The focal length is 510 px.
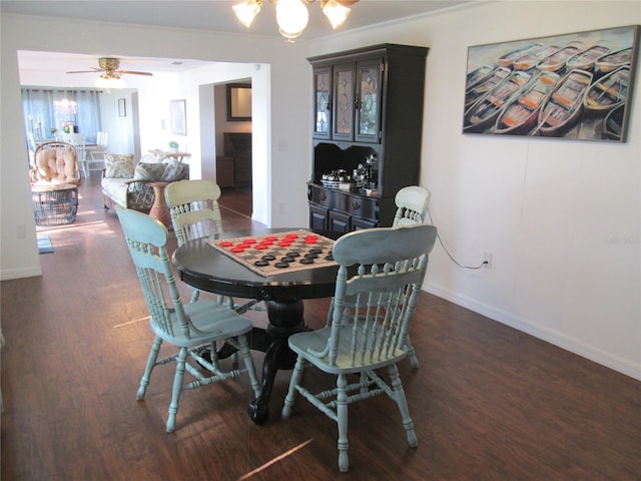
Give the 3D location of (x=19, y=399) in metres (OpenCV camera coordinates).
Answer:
(-1.49, 0.79, 2.54)

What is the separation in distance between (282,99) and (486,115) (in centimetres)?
259

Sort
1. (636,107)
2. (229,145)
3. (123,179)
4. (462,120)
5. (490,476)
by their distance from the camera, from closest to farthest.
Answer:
(490,476), (636,107), (462,120), (123,179), (229,145)

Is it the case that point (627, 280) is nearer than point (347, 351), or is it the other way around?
point (347, 351)

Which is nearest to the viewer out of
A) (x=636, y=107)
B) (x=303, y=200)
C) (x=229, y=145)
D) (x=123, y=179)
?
(x=636, y=107)

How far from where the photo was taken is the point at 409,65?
4.02 m

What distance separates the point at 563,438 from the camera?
7.59 feet

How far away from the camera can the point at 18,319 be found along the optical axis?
354cm

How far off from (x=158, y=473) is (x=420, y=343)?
181 cm

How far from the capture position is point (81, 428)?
2318 mm

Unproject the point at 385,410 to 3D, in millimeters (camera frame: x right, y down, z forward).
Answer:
(316, 832, 2514)

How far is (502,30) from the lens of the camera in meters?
3.46

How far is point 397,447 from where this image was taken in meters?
2.23

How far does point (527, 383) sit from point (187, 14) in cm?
369

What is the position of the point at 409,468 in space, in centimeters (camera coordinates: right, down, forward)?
(36, 93, 210)

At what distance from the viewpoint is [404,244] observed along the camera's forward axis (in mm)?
1947

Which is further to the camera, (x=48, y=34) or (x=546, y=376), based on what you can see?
(x=48, y=34)

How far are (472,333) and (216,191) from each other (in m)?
1.94

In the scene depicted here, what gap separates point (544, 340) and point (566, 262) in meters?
0.54

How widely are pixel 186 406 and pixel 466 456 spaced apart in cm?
132

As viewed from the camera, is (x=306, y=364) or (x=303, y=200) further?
(x=303, y=200)

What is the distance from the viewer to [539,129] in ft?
10.6

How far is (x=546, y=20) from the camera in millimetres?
3164
